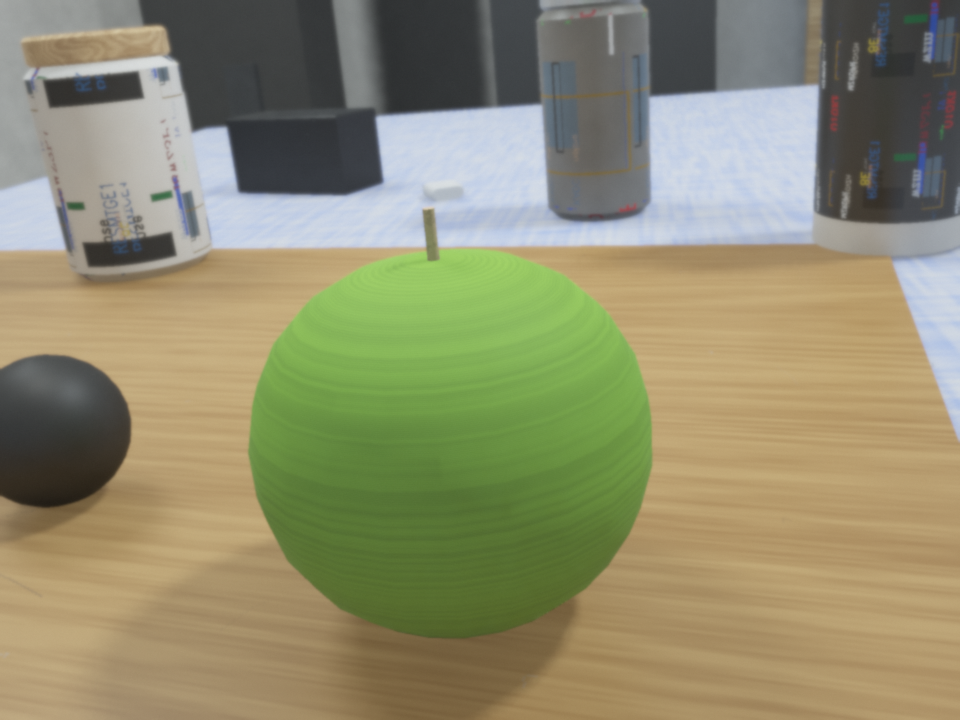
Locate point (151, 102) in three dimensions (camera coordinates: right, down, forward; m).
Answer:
(-0.171, -0.134, 0.478)

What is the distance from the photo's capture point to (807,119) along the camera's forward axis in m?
0.887

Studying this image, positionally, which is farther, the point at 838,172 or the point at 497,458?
the point at 838,172

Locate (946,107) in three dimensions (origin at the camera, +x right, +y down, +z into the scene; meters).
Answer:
(0.203, -0.110, 0.399)

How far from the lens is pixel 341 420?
0.511 ft

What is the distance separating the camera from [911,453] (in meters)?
0.247

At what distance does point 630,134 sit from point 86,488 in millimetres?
379

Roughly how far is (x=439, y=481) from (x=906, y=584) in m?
0.110

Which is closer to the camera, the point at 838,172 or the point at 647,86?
the point at 838,172

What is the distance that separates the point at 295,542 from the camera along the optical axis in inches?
6.57

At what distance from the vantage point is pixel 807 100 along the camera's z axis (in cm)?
103.1

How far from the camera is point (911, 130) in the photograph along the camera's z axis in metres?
0.402

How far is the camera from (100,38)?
1.503 ft

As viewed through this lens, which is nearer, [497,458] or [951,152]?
[497,458]

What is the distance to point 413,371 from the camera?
0.155 m

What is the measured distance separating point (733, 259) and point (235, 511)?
11.13 inches

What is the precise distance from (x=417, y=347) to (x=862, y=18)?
1.089 ft
